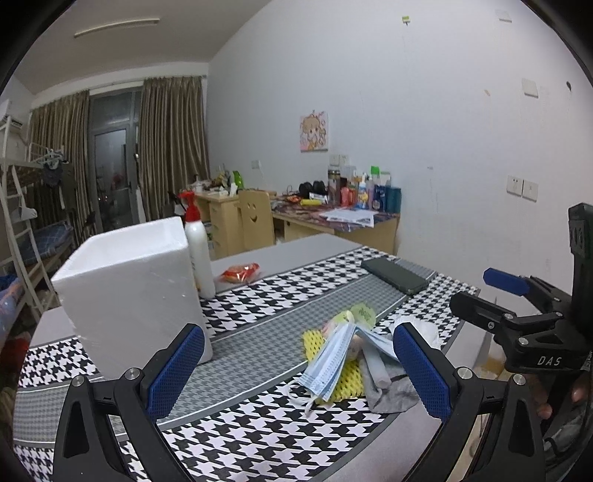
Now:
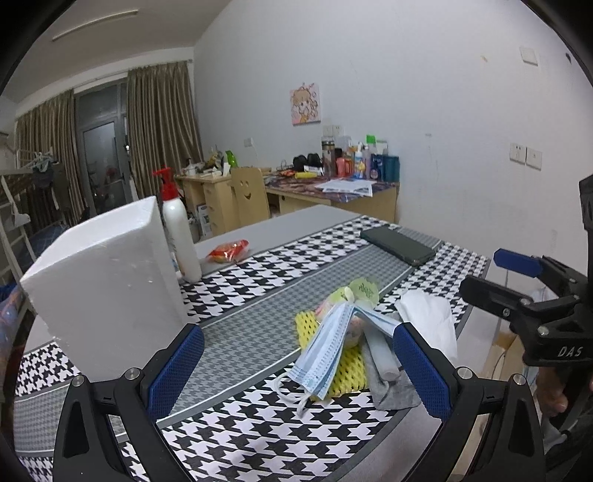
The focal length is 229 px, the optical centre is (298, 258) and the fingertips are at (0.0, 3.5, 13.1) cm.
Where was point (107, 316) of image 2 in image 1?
[138, 323]
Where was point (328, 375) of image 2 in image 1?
[332, 381]
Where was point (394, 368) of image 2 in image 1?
[386, 377]
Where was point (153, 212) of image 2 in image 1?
[185, 236]
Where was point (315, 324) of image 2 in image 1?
[321, 341]
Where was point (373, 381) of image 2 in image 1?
[369, 388]
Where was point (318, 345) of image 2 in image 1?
[325, 356]
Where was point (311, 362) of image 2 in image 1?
[318, 370]
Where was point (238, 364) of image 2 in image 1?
[252, 372]
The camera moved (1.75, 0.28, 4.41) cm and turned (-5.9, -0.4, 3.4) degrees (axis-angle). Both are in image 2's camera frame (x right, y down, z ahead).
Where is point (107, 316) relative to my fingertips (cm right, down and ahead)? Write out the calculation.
Match in image 1: (138, 323)
Lens distortion: too large to triangulate
Depth ≈ 15.5 cm
Right of the camera ≈ -18.1 cm
Down from the camera ≈ 5.5 cm
Offset = (right, down, depth) - fingertips = (-18.1, 5.5, 15.5) - (0.0, 3.5, 13.1) = (-18.1, 2.0, 2.4) cm
Between the fingers? no
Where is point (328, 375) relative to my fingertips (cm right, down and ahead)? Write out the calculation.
Match in image 1: (332, 381)
Lens distortion: too large to triangulate
Depth ≈ 16.6 cm
Right of the camera ≈ 2.5 cm
Down from the camera ≈ 9.4 cm
Offset = (right, down, depth) - fingertips = (2.5, 9.4, 16.6) - (0.0, 3.5, 13.1) = (2.5, 5.9, 3.5) cm
Between the fingers? no
